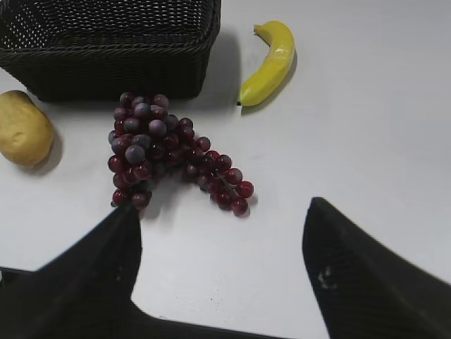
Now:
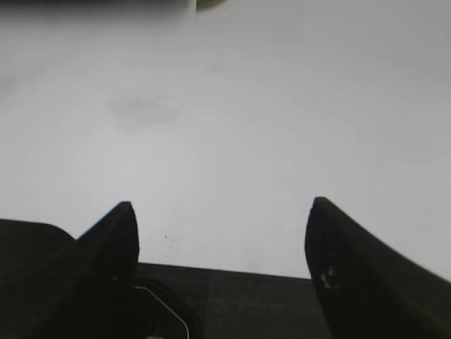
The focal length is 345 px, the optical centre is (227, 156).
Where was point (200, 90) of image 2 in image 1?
[245, 172]
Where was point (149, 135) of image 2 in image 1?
[200, 207]
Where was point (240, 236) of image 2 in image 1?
[282, 302]
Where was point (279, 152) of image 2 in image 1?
hidden
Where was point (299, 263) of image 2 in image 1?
hidden
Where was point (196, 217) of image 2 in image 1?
[241, 282]
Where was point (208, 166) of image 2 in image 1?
[252, 235]
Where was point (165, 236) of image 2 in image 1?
[211, 299]
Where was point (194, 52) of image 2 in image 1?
[240, 143]
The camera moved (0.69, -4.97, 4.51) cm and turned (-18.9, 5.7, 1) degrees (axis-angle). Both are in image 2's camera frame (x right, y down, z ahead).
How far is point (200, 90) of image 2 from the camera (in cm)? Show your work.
In image 1: (245, 172)
Lens distortion: small
Without the rotation = (245, 172) rotated by (18.9, -5.7, -1) degrees = (210, 55)
Parallax in y = 55 - 90 = -35 px
Pixels from centre = 55 - 156 = -101 px
Depth = (focal length · move down - pixels from centre · move ahead) / parallax = (345 · (-4.97) - (-101) · 4.51) / (-35) = (-1714.65 - (-455.51)) / (-35) = -1259.14 / (-35) = 36.0 cm
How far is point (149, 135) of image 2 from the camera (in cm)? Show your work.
In image 1: (200, 207)
Lens distortion: small
Without the rotation = (200, 207) rotated by (18.9, -5.7, -1) degrees = (164, 93)
Parallax in y = 93 - 135 = -42 px
Pixels from centre = 93 - 156 = -63 px
Depth = (focal length · move down - pixels from centre · move ahead) / parallax = (345 · (-4.97) - (-63) · 4.51) / (-42) = (-1714.65 - (-284.13)) / (-42) = -1430.52 / (-42) = 34.1 cm
